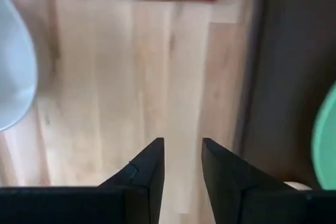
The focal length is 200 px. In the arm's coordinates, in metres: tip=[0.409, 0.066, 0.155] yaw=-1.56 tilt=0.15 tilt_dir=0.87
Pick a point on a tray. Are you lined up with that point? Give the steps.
Tray: at (278, 93)
Spot straight below the gripper: (190, 99)
Error right in the picture ≈ 0.106 m
Error up in the picture ≈ 0.009 m
Picture right, in the arm's axes = (cos(yaw), sin(yaw)) = (cos(-1.56), sin(-1.56)) = (0.011, -1.000)
Picture up, in the arm's axes = (-sin(yaw), cos(yaw)) = (1.000, 0.011)
Move = error right * picture right + error up * picture up = 0.106 * (0.011, -1.000) + 0.009 * (1.000, 0.011) = (0.010, -0.106) m
New position = tip + move = (0.409, 0.066) + (0.010, -0.106) = (0.419, -0.040) m
Length of the move = sqrt(0.010^2 + (-0.106)^2) = 0.106 m
Lined up (within 0.02 m)? 0.106 >= 0.02, so no
